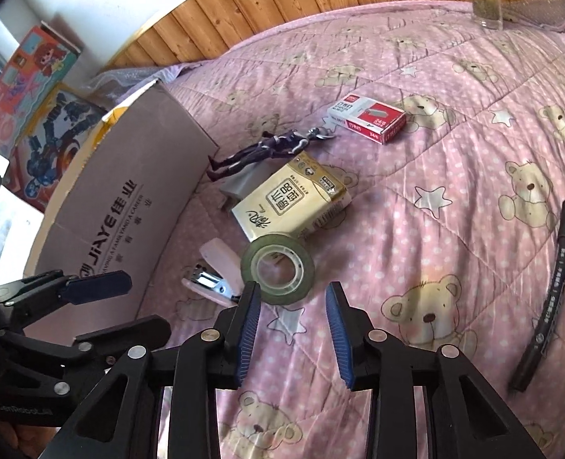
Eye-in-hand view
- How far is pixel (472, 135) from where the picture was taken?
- 15.0 cm
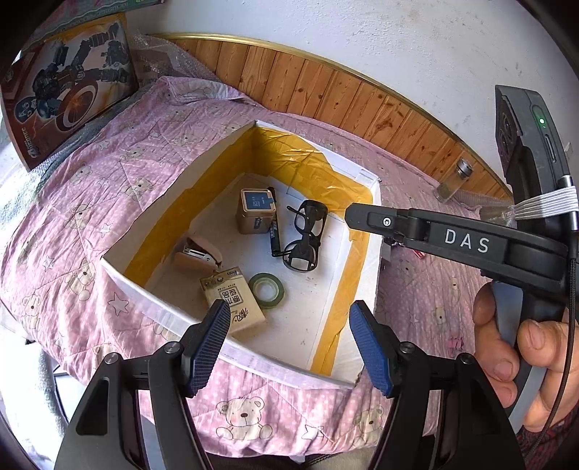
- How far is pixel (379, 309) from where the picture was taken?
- 32.7 cm
